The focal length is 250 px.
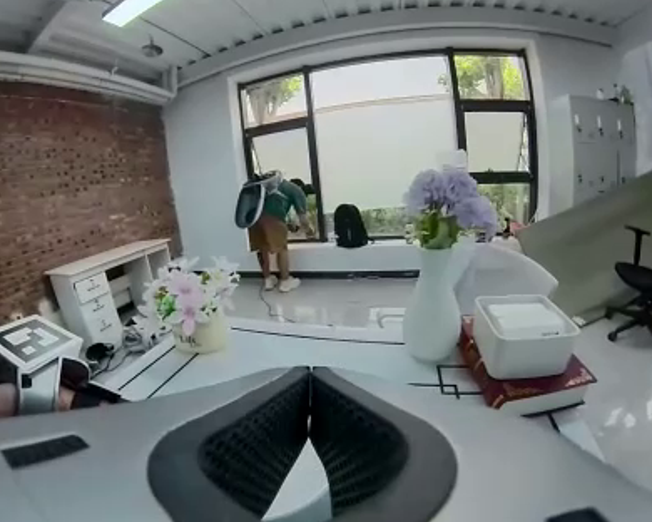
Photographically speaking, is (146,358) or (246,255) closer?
(146,358)

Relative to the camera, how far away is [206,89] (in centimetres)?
272.0

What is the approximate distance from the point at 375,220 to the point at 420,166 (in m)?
0.84

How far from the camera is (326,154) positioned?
2971 millimetres

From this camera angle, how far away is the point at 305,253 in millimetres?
3004

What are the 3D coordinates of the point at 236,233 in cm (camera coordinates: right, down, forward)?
(-119.5, -36.4, 322.1)

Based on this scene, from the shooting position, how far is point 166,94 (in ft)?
8.24

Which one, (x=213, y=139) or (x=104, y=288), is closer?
(x=104, y=288)

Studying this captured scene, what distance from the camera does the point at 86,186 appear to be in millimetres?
1997

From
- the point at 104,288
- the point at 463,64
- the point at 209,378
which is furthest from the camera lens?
the point at 463,64

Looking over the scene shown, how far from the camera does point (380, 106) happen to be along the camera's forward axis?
105.06 inches

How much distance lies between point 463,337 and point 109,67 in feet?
13.23

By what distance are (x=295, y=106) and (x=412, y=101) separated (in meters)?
1.45

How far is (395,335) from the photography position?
517 mm

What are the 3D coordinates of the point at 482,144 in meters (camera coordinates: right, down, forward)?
(1.867, -1.353, 2.548)

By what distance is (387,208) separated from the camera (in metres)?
2.99

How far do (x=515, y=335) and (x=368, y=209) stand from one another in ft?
9.43

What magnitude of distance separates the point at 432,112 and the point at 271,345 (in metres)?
3.11

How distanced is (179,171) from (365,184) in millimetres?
2606

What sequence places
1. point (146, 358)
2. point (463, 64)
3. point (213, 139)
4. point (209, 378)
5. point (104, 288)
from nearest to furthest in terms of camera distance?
point (209, 378)
point (146, 358)
point (104, 288)
point (463, 64)
point (213, 139)

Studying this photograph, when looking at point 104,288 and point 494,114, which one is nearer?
point 104,288

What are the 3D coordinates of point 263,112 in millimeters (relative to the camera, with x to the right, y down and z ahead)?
(-827, -1970, 2973)

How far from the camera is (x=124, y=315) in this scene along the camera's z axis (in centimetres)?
234.3
